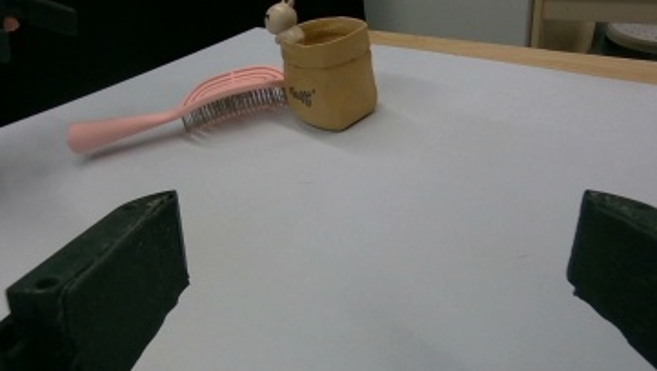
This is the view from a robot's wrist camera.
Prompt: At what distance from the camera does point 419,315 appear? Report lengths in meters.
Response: 0.186

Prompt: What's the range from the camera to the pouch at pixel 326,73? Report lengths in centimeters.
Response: 30.9

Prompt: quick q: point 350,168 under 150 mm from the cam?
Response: no

